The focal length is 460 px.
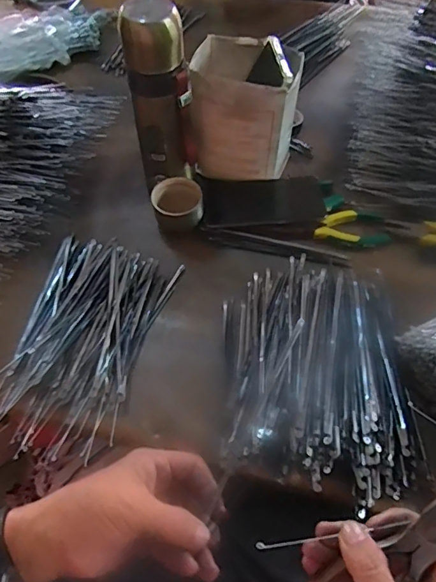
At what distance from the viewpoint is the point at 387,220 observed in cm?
60.6

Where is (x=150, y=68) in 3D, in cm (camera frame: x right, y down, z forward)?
(-7.1, -23.3, 48.4)

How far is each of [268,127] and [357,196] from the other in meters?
0.163

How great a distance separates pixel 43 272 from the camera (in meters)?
0.577

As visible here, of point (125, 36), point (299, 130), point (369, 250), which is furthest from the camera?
point (299, 130)

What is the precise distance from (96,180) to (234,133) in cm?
21.8

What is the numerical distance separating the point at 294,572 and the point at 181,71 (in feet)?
1.666

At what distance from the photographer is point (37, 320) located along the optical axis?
0.525 m

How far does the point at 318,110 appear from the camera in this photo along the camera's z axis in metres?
0.728

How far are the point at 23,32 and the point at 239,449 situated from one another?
0.793 meters

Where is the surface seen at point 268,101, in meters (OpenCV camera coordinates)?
(0.057, -0.214, 0.521)

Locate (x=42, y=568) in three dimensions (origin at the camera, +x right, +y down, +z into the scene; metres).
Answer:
(-0.114, 0.179, 0.298)

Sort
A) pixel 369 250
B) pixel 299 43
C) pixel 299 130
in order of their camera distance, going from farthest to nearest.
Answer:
pixel 299 43 → pixel 299 130 → pixel 369 250

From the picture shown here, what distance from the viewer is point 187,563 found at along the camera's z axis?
30.3 cm

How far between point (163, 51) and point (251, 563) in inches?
19.87

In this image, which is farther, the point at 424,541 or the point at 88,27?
the point at 88,27

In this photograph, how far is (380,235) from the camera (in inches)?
23.29

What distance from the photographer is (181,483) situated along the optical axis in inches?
13.36

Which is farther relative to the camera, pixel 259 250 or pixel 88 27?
pixel 88 27

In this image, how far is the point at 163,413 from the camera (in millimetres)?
483

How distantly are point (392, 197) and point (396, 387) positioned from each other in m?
0.281

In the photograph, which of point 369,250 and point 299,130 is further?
point 299,130

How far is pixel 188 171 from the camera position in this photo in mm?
604
